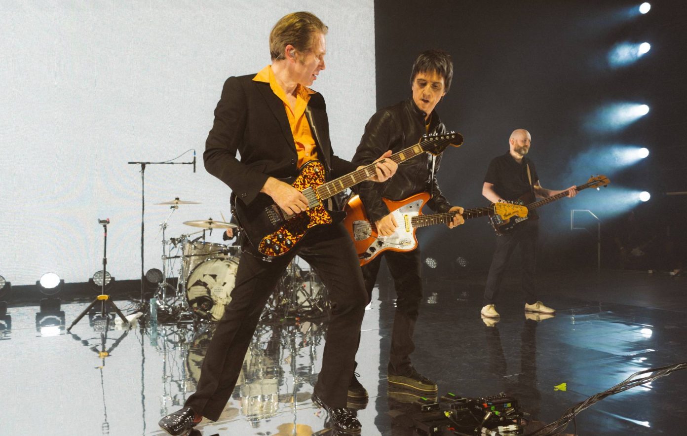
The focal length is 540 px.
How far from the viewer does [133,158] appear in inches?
310

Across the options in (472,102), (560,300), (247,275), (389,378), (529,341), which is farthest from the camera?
(472,102)

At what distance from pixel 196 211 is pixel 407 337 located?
5555mm

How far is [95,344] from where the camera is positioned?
15.4 ft

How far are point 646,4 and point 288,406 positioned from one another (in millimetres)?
12231

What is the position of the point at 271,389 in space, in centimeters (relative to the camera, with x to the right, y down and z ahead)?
(-42, 101, 315)

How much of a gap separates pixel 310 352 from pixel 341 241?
78.1 inches

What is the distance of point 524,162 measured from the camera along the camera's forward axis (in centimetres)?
602

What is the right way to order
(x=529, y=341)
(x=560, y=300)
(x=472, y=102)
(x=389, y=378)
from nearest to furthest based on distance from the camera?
(x=389, y=378) → (x=529, y=341) → (x=560, y=300) → (x=472, y=102)

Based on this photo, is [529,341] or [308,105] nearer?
[308,105]

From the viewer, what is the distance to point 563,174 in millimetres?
11352

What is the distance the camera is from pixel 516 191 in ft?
19.5

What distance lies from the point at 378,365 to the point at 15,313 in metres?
5.38

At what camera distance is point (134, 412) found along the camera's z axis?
2.79m

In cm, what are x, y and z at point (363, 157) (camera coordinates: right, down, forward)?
(12, -36, 313)

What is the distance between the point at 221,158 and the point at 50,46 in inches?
266

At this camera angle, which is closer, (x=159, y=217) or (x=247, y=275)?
(x=247, y=275)

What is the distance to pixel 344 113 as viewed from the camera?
27.6 ft

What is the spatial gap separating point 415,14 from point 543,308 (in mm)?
6202

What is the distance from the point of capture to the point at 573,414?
244 centimetres

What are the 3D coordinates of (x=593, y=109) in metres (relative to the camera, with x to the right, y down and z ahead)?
(5.46, -2.36, 11.67)

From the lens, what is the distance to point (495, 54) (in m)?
10.5

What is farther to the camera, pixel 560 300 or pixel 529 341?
pixel 560 300
